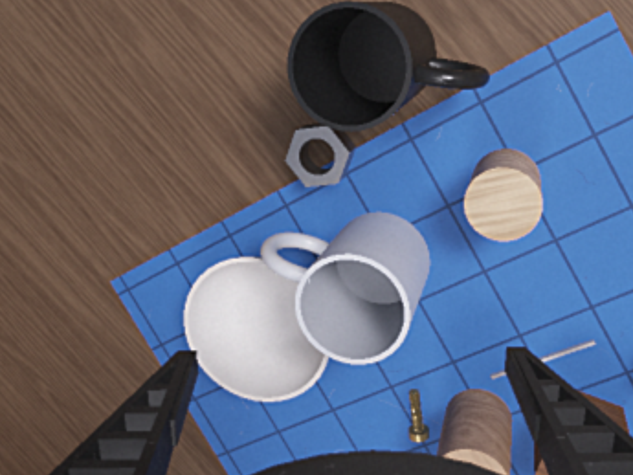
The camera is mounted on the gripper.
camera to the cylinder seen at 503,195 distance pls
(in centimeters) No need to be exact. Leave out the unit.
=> 39
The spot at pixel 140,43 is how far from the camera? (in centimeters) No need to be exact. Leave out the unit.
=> 49
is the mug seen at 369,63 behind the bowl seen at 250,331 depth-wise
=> nope
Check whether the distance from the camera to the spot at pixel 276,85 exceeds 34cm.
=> yep
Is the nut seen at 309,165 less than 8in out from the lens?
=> nope
